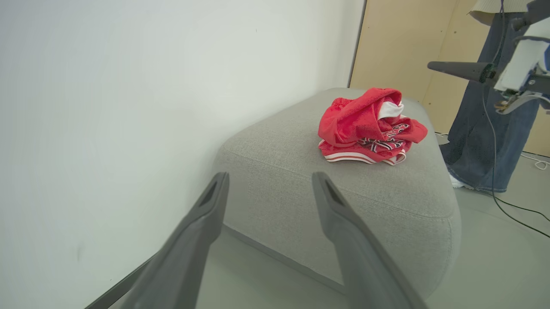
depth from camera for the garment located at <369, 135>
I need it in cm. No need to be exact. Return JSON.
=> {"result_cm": 38}
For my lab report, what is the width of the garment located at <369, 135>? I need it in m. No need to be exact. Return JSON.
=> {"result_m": 0.14}
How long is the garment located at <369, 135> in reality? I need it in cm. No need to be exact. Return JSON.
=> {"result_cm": 21}
